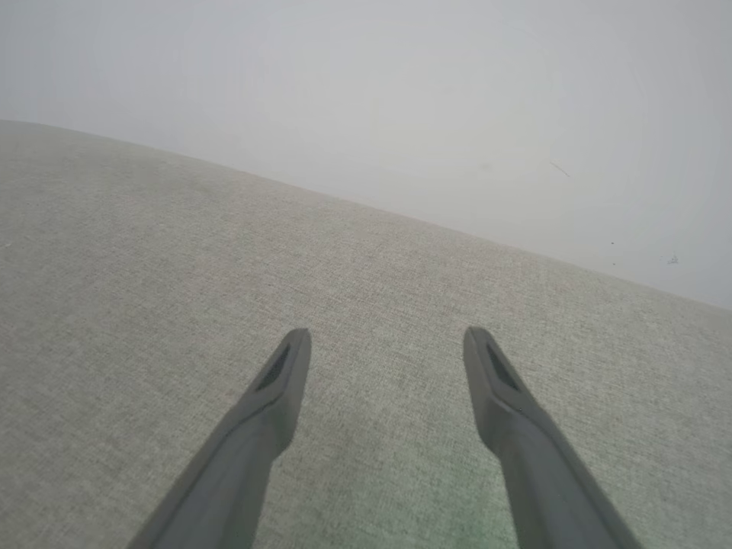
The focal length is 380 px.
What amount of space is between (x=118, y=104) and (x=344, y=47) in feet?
1.27

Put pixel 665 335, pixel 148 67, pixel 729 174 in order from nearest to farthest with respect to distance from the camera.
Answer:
pixel 665 335, pixel 729 174, pixel 148 67

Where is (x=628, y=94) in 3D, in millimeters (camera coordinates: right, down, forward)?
(241, -166, 331)

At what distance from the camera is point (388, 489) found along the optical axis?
13.1 centimetres

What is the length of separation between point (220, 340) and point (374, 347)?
0.07 meters

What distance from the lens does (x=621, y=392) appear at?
0.17 metres

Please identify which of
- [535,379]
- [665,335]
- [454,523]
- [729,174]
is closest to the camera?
[454,523]

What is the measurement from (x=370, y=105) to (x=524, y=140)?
0.17 metres

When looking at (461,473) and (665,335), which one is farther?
(665,335)

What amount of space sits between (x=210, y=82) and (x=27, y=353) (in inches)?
16.86

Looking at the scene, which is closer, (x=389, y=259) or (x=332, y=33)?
(x=389, y=259)

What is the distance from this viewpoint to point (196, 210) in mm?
272

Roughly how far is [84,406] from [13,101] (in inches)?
31.40

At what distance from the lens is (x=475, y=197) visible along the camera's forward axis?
44.4 cm

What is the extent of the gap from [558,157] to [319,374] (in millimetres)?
352

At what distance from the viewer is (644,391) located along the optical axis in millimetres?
176

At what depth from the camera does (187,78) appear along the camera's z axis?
1.623ft

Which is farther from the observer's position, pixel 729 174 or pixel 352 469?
pixel 729 174

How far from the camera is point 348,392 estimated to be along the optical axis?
0.525ft

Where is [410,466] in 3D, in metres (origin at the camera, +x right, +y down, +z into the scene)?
(0.017, 0.071, 0.138)

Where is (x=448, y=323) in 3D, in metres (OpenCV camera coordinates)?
(0.044, 0.026, 0.200)

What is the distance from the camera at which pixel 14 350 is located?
16.6 cm

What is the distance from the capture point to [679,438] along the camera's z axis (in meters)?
0.16
